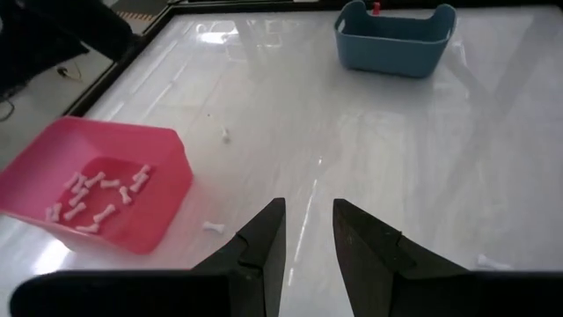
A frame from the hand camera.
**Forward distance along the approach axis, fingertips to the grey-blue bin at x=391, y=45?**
29.7 cm

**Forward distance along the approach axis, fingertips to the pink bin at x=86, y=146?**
26.1 cm

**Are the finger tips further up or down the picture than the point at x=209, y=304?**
Up

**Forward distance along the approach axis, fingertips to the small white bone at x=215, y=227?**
16.3 cm

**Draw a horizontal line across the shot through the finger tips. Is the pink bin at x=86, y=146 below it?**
No

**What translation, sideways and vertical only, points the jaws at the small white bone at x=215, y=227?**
Left by 8.3 cm; down by 11.4 cm

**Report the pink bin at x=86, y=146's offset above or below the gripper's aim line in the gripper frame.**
Down by 5.4 cm

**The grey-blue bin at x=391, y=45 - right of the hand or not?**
Yes

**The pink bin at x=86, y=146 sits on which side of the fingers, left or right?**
Left

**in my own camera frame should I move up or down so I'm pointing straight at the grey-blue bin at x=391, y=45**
Up

